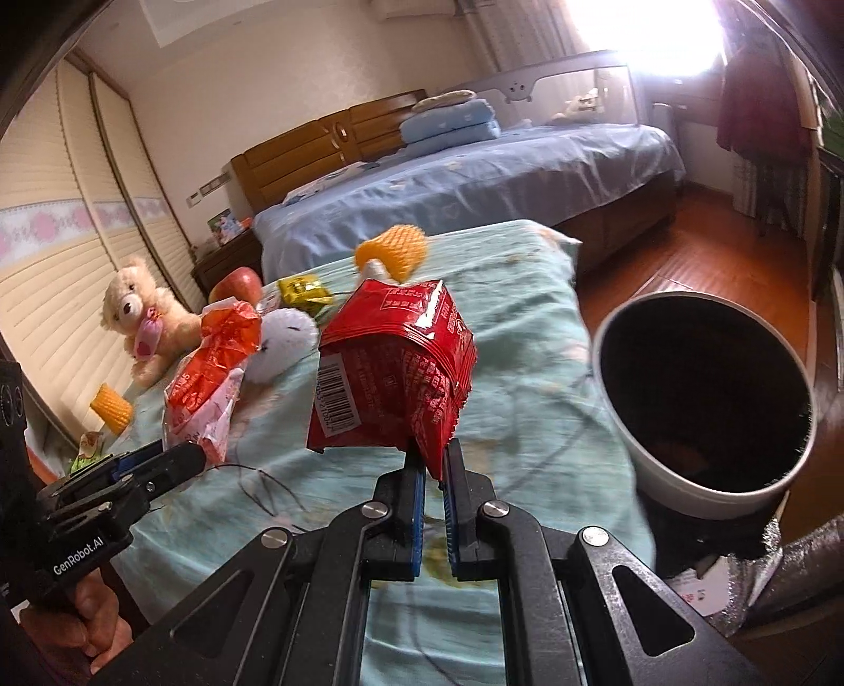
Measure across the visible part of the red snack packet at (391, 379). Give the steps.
Actual size ≈ 6.3 cm
Edges: (375, 445), (414, 285)
Size in the image = √((414 - 375)² + (445 - 285)²) = 165 px
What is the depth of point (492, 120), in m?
1.42
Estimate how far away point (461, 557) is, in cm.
6.6
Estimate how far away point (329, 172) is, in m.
2.13
